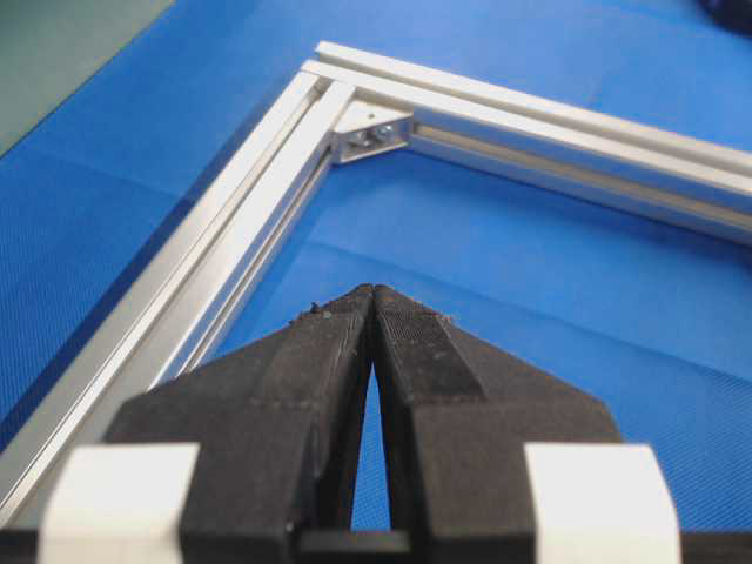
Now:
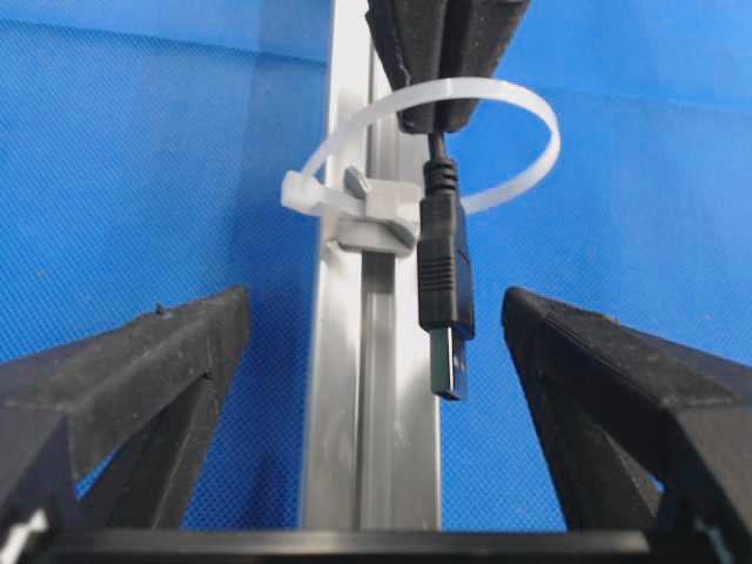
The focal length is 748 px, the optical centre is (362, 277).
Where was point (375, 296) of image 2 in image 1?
out of view
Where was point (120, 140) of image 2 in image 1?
[699, 457]
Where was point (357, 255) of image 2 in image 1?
out of view
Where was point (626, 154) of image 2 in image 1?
out of view
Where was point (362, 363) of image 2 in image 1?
out of view
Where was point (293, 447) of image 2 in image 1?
out of view
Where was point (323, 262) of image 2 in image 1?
out of view
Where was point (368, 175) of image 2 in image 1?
out of view
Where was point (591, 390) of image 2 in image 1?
on the gripper
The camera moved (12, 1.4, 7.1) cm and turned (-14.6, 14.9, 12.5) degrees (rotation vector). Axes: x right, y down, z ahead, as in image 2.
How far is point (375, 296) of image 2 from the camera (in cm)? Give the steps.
In image 1: out of view, so can't triangulate
Depth ≈ 17.9 cm
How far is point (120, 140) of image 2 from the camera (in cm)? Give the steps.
In image 1: (699, 457)
Lens distortion: small
With the camera's turn undone = (699, 457) rotated by (14.6, -14.9, -12.5) degrees = (490, 208)
Parallax in x = 490 - 120 = 370 px
Pixels from centre = 490 - 362 = 128 px
Depth = (focal length * move right - pixels from centre * move ahead) / parallax = (748 * 12 - 128 * 7.1) / 370 = (8976 - 908.8) / 370 = 8067.2 / 370 = 21.8 cm
